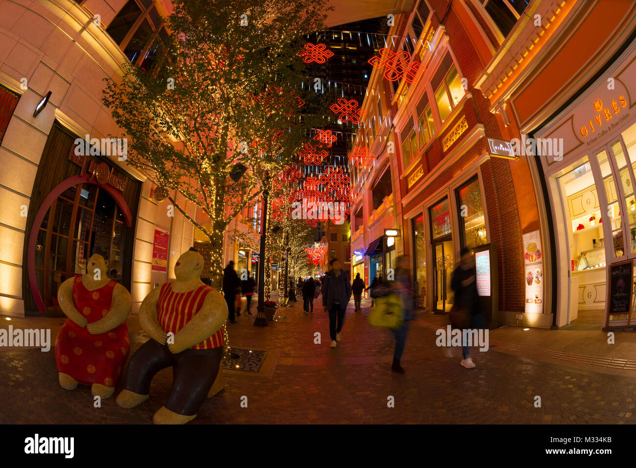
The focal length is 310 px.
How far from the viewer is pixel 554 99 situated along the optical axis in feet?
23.6

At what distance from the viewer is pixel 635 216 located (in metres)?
5.82

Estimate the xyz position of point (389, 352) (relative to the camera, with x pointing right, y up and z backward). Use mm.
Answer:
(1461, -2424, -6305)

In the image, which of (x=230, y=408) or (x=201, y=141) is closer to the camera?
(x=230, y=408)

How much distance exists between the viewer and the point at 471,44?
10.6 meters

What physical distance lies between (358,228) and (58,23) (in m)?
27.8

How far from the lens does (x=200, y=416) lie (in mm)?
3033

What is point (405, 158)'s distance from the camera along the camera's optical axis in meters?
17.5

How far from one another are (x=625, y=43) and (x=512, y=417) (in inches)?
276

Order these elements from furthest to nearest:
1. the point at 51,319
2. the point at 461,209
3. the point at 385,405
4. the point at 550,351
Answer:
the point at 461,209, the point at 51,319, the point at 550,351, the point at 385,405

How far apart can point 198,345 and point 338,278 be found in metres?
4.93

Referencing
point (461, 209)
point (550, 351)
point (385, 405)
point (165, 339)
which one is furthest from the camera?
point (461, 209)

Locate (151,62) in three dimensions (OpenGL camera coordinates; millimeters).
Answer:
(-5951, 6134, -11047)

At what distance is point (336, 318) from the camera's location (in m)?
7.41

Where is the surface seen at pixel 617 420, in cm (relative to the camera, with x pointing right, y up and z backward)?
(282, -175, -291)

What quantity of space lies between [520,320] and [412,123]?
38.1ft

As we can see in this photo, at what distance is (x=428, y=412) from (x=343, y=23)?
19741 mm

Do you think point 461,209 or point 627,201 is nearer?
point 627,201

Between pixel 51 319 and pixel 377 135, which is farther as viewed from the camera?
pixel 377 135

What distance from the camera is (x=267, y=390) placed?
3973mm

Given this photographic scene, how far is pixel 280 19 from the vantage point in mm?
7293

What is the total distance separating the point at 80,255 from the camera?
8766 millimetres

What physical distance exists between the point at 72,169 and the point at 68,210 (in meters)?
1.10
